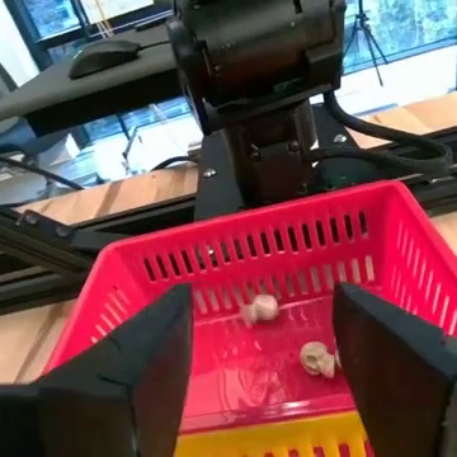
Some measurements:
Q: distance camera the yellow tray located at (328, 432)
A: 11.2 cm
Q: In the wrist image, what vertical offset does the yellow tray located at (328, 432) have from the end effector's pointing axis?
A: 3.6 cm down
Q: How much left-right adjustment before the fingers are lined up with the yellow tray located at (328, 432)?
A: 1.6 cm right
